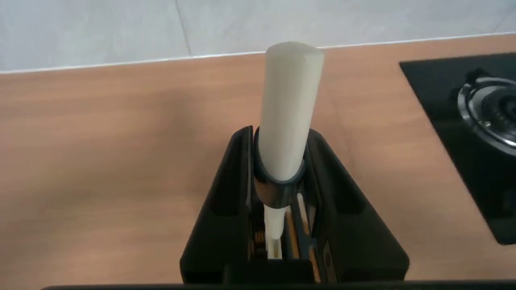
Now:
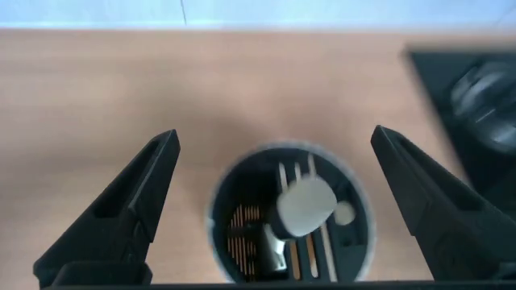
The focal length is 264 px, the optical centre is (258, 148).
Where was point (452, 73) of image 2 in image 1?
[449, 84]
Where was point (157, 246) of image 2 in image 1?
[175, 270]
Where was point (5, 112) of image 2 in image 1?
[30, 150]
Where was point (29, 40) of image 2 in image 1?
[49, 81]
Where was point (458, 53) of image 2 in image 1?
[453, 64]
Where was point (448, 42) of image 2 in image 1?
[443, 53]
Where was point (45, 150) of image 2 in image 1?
[67, 183]
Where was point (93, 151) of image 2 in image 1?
[111, 182]
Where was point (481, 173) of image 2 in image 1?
[486, 181]
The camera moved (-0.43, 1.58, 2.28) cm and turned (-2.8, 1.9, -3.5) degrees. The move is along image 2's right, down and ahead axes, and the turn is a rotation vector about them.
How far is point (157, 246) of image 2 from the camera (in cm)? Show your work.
Match in image 1: (175, 270)
Lens distortion: small
Without the rotation = (175, 270) rotated by (2.8, -1.9, 3.5) degrees = (160, 251)
Shift in y = 251 - 246 = 5 px, too small to triangulate
Depth by eye ~ 38.7 cm
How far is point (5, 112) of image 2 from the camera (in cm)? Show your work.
Match in image 1: (30, 150)
Lens distortion: too large to triangulate
Depth by eye ~ 45.9 cm
